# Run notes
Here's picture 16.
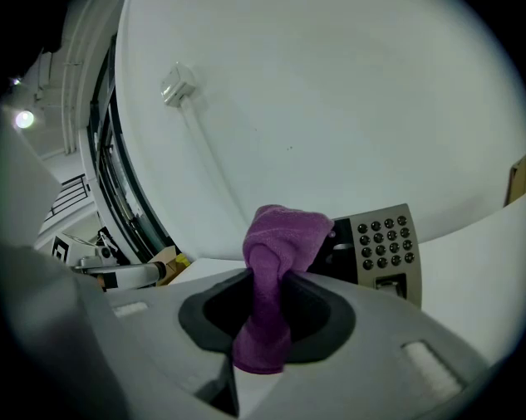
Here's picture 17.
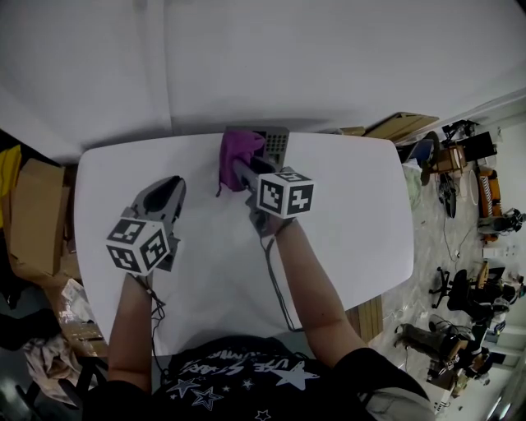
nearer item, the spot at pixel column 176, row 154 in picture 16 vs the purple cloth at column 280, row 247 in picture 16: the purple cloth at column 280, row 247 in picture 16
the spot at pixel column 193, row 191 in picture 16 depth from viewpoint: 33.1 cm
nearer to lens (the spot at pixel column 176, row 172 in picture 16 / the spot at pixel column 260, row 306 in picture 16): the spot at pixel column 260, row 306 in picture 16
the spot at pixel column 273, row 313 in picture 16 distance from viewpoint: 8.3 cm
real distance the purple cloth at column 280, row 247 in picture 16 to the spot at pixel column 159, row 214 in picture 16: 53.5 cm
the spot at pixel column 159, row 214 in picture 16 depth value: 41.9 cm
